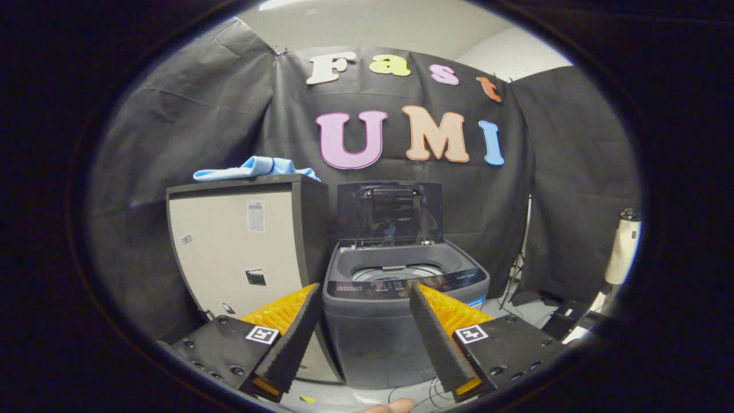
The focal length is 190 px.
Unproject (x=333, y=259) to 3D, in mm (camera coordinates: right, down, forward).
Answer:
(-99, 136, 468)

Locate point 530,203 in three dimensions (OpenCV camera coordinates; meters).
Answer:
(1.016, -0.078, 0.885)

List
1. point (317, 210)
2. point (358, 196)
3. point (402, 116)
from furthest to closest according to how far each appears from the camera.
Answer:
1. point (402, 116)
2. point (358, 196)
3. point (317, 210)

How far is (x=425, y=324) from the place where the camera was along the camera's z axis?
0.097 meters

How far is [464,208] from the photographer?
2.734ft

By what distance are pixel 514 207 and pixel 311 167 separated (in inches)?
43.77

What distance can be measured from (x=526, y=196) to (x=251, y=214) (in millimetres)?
1314

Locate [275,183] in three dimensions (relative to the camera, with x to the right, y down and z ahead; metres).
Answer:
(-0.163, -0.060, 0.286)

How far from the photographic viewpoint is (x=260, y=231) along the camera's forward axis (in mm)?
304

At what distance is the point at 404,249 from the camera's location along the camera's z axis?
1.884ft

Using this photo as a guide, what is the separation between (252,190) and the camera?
286mm

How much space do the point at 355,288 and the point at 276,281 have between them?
16.2 centimetres

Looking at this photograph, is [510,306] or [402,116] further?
[510,306]

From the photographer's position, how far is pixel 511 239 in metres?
0.891

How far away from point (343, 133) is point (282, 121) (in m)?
0.316

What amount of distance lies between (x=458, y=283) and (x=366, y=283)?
198mm

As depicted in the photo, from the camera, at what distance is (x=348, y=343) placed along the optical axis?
308 mm

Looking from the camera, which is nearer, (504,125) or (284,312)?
(284,312)

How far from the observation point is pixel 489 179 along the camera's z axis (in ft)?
2.705

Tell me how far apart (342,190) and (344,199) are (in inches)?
1.34

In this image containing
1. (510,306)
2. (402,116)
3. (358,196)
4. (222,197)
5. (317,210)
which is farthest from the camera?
(510,306)

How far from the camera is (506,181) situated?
83.4 centimetres

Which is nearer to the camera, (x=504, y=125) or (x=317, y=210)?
(x=317, y=210)
